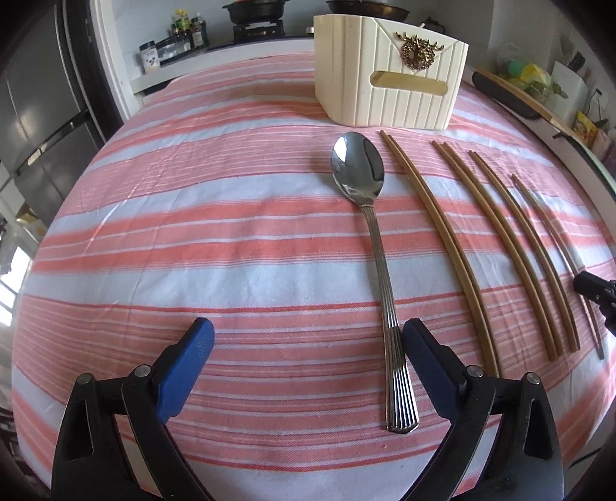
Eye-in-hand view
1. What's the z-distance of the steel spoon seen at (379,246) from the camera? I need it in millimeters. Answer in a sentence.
Seen from the camera, the steel spoon seen at (379,246) lies at a depth of 137 millimeters.
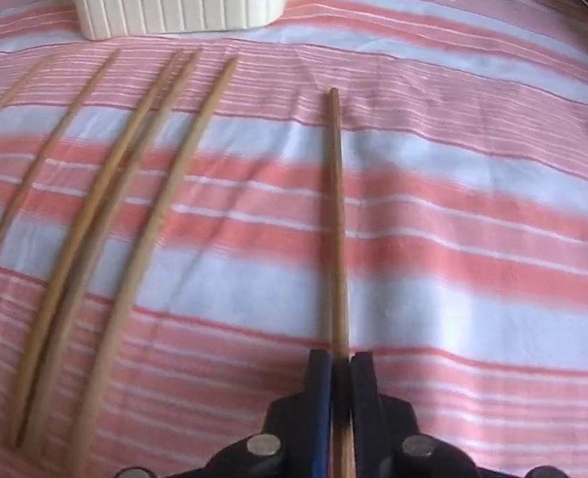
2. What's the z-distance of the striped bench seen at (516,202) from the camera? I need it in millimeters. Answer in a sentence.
Seen from the camera, the striped bench seen at (516,202) lies at a depth of 166 millimeters.
